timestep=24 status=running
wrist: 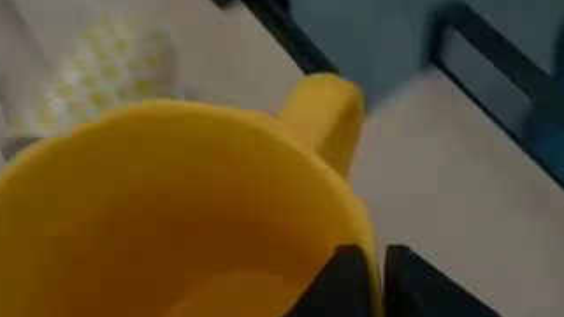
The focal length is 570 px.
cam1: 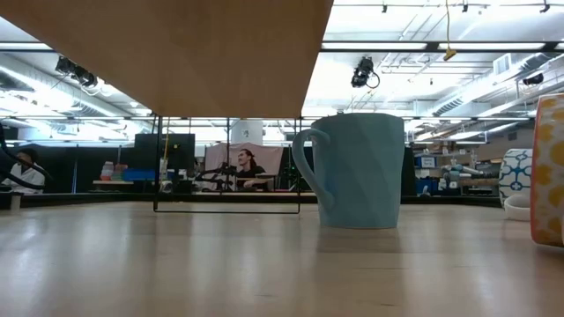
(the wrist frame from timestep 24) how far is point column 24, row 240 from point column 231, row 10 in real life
They're about 0.341 meters apart.

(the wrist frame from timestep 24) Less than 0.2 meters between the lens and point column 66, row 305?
Yes

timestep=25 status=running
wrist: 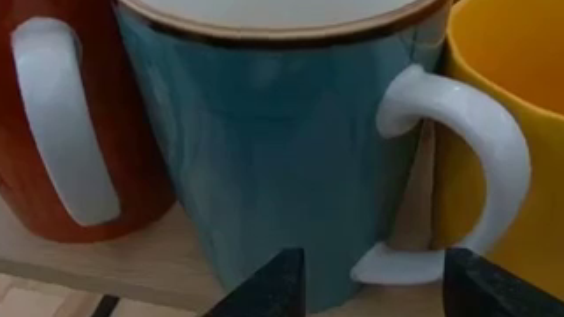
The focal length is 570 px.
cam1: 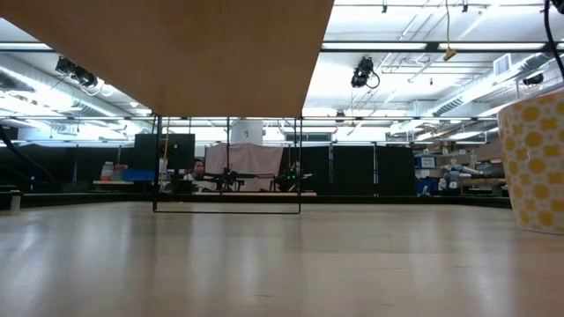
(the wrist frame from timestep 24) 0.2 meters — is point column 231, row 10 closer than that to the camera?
No

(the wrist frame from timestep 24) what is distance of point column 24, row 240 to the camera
Maybe 0.131 meters.

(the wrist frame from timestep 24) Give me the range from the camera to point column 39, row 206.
0.132 meters, roughly.

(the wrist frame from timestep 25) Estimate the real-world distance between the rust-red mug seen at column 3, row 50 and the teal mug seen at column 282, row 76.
0.088 meters

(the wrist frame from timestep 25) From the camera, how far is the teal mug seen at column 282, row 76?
That's 0.131 meters.

